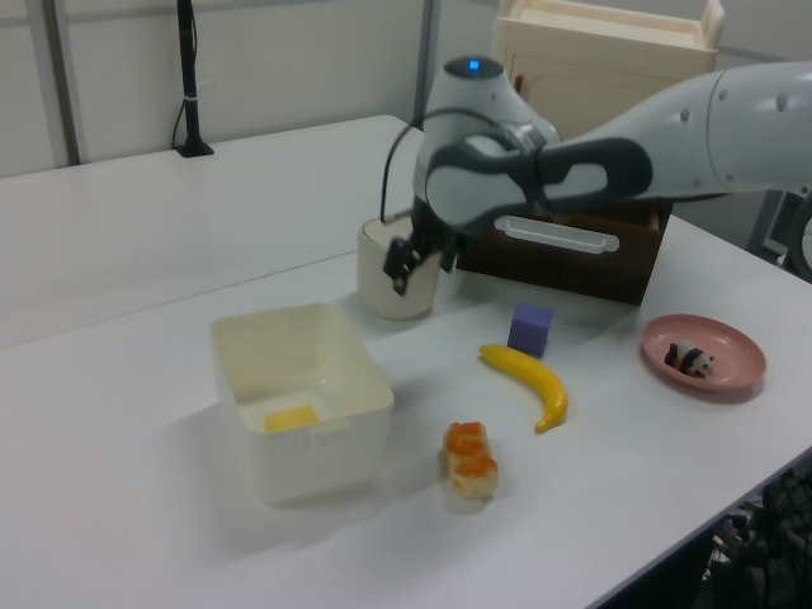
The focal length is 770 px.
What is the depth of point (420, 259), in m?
1.048
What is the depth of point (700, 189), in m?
0.704
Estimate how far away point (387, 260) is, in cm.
104.2
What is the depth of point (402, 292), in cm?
108.7
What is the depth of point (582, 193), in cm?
73.3
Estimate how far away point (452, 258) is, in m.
1.122
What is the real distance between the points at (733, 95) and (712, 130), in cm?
3.2
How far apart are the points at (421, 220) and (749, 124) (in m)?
0.453
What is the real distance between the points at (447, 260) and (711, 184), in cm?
49.2
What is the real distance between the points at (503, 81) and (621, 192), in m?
0.228
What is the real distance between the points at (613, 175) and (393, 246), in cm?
37.9
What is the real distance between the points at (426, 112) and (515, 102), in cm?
10.8
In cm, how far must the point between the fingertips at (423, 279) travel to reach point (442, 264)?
4.3
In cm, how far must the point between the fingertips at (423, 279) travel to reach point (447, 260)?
4.6
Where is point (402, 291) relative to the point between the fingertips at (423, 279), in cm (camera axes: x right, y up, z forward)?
-2.9, -1.7, -3.8
